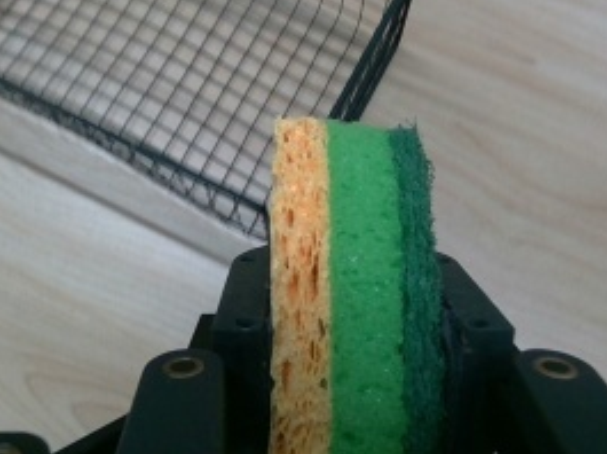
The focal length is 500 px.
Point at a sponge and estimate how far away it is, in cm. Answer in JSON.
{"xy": [356, 287], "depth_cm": 7.8}
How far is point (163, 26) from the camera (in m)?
0.29
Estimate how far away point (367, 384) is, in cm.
7.5
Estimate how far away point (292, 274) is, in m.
0.08
